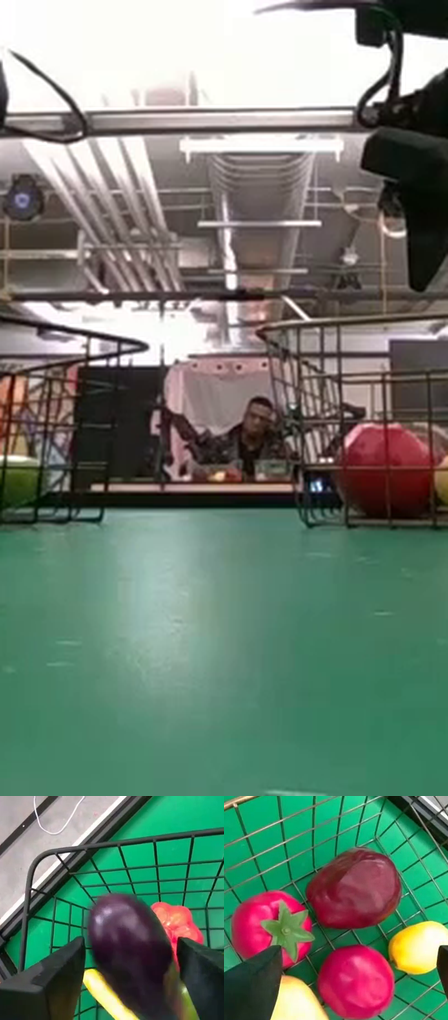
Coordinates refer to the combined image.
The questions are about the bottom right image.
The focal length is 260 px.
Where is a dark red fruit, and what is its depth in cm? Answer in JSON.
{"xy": [354, 888], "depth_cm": 22.1}
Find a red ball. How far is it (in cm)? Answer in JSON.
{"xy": [356, 982], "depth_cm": 21.9}
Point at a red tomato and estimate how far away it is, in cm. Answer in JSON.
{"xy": [272, 929], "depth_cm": 20.2}
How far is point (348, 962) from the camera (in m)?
0.227
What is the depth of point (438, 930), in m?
0.256
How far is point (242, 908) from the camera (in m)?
0.209
